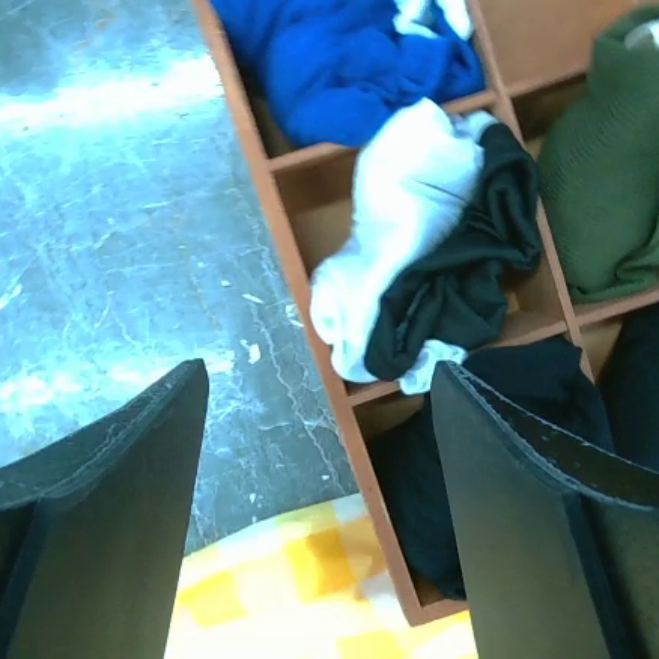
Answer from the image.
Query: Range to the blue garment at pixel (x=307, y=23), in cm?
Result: 19.1 cm
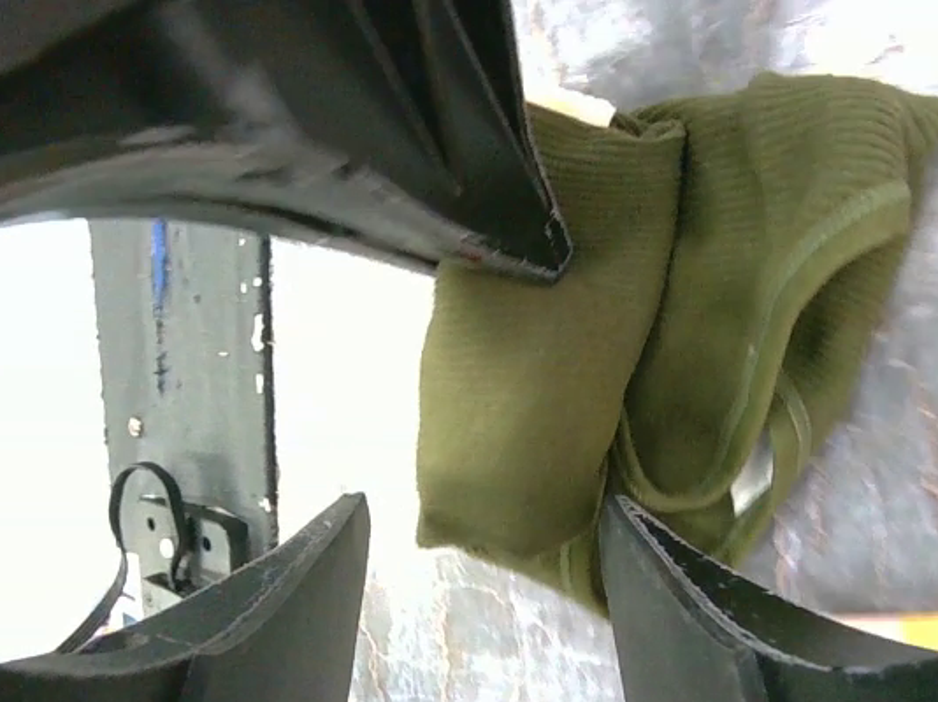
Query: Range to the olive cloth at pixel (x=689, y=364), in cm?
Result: 15.0 cm
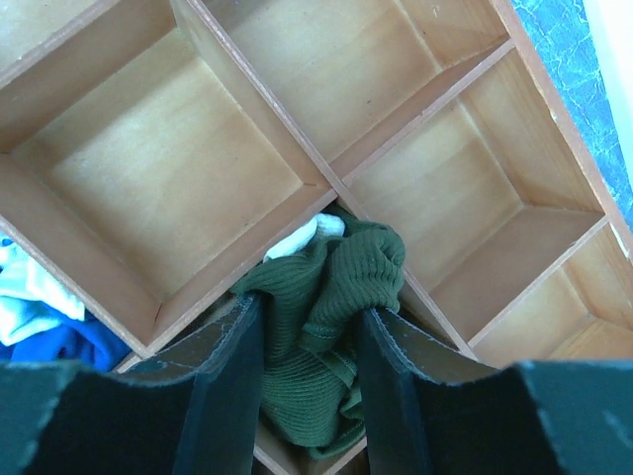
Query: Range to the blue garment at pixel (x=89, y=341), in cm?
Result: 12.2 cm
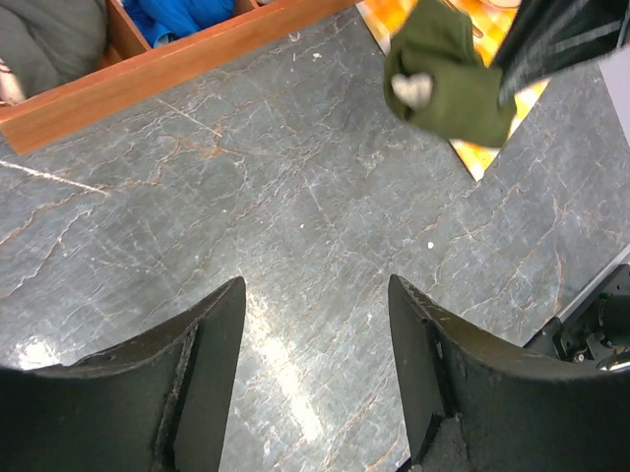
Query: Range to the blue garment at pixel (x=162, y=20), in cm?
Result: 22.6 cm
